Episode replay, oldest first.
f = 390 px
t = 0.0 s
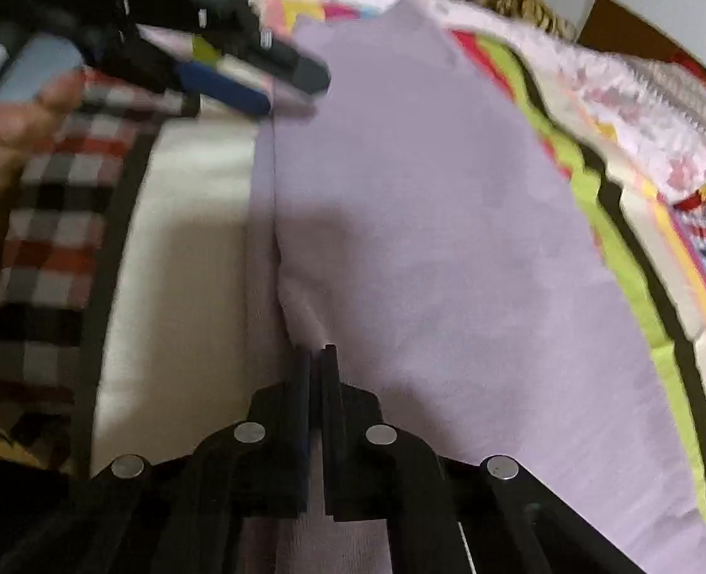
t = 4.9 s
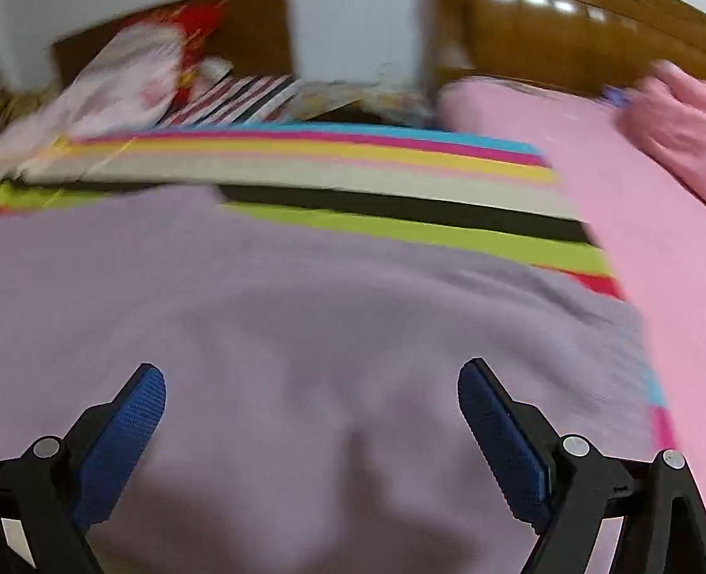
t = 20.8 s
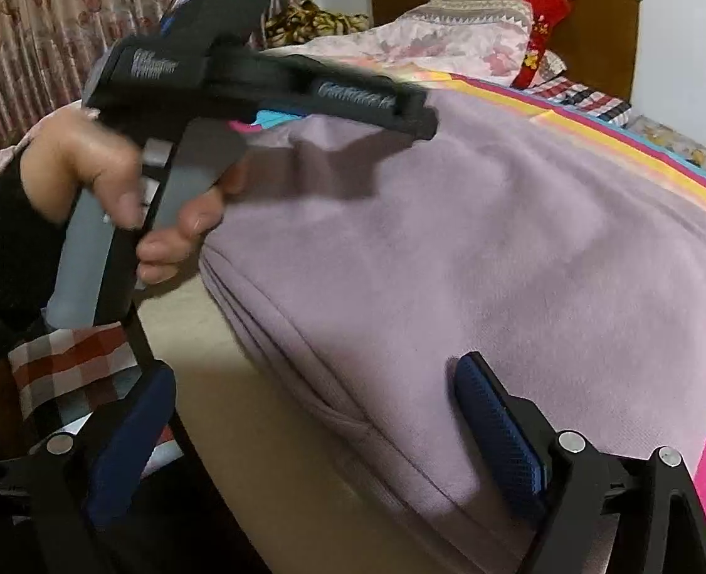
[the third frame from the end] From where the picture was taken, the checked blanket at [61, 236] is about 319 millimetres away.
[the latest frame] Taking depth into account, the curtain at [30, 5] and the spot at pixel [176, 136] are 1983 millimetres apart.
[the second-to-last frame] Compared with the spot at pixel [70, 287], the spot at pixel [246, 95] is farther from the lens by 1061 millimetres.
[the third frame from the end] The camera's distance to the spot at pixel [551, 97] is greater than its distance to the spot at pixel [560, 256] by 197 millimetres.
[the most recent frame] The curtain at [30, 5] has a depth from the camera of 922 millimetres.
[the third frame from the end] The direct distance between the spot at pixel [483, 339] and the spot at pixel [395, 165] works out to 97 millimetres.
